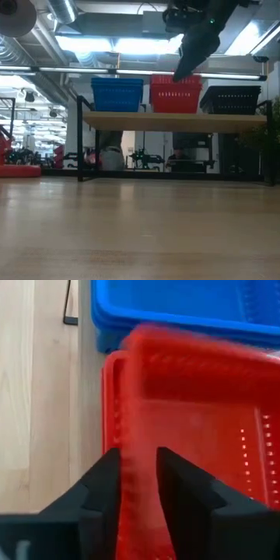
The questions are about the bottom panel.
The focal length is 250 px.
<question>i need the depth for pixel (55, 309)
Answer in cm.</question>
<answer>It's roughly 31.9 cm from the lens.</answer>
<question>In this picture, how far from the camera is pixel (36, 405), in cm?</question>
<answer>Estimated at 29.7 cm.</answer>
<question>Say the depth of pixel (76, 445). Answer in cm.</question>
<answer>The depth is 30.9 cm.</answer>
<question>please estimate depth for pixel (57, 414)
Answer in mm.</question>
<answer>Around 305 mm.</answer>
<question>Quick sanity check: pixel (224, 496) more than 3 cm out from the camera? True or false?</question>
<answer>True</answer>
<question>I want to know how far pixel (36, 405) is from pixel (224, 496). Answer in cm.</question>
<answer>About 27.5 cm.</answer>
